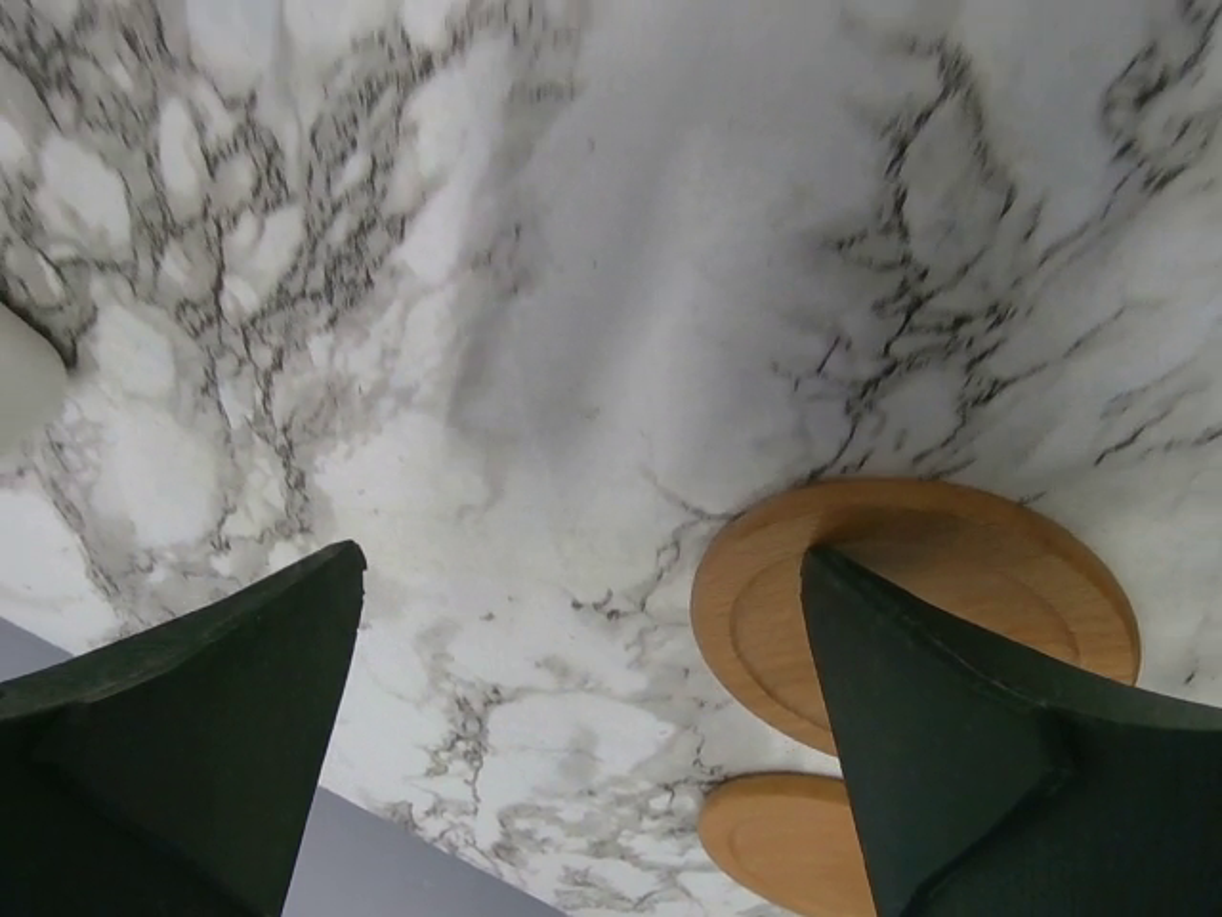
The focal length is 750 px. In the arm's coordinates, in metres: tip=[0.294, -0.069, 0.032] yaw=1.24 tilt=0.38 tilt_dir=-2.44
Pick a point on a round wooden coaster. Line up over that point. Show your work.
Round wooden coaster: pixel (965, 549)
Going straight down, the gripper lands at: (619, 492)
Gap right in the image ≈ 0.069 m
Gap up in the image ≈ 0.010 m (as if seen from straight overhead; perspective puts the point's pixel below the landing spot)
Image right, in the arm's axes = (cos(yaw), sin(yaw)) = (cos(1.24), sin(1.24)) = (0.325, 0.946)
Image up, in the arm's axes = (-sin(yaw), cos(yaw)) = (-0.946, 0.325)
Move = gap right × image right + gap up × image up = 0.069 × (0.325, 0.946) + 0.010 × (-0.946, 0.325) = (0.013, 0.069) m
New position = tip + move = (0.294, -0.069) + (0.013, 0.069) = (0.307, 0.000) m
Distance to move = √(0.013² + 0.069²) = 0.070 m
Lined up already (within 0.02 m)? 0.070 ≥ 0.02, so no
